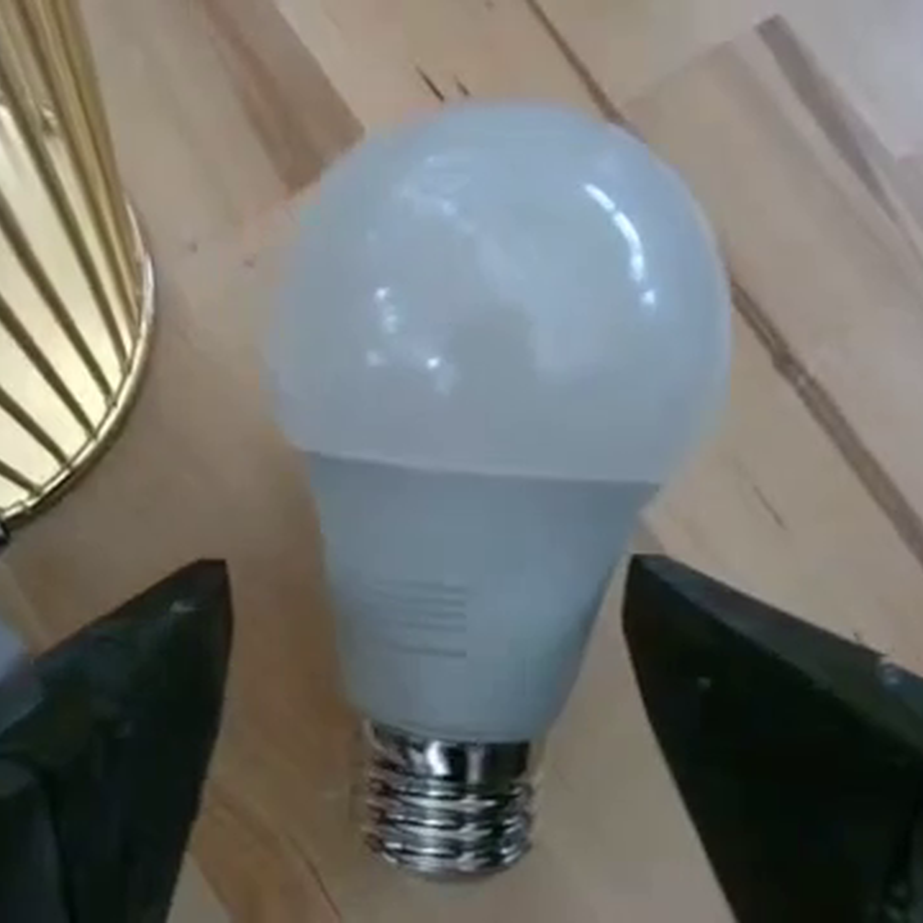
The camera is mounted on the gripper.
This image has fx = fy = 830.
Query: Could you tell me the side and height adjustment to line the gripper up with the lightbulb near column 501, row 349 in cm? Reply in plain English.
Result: Needs 0.5 cm right and 3.6 cm up to point at the lightbulb near column 501, row 349.
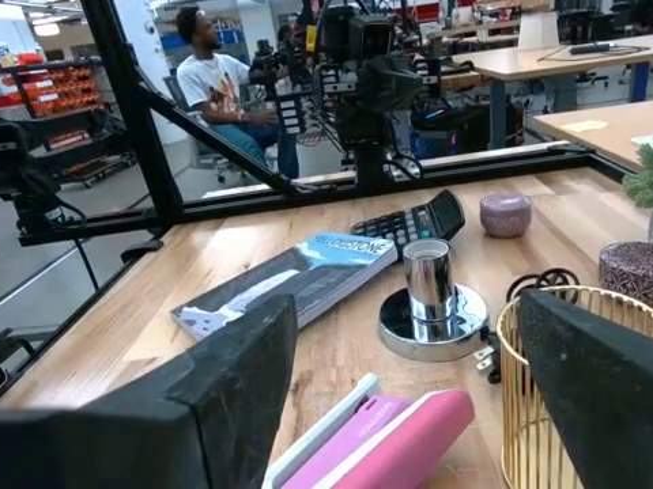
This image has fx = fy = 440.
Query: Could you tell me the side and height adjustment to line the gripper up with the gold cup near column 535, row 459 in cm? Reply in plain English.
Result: Needs 7.5 cm right and 12.5 cm down to point at the gold cup near column 535, row 459.
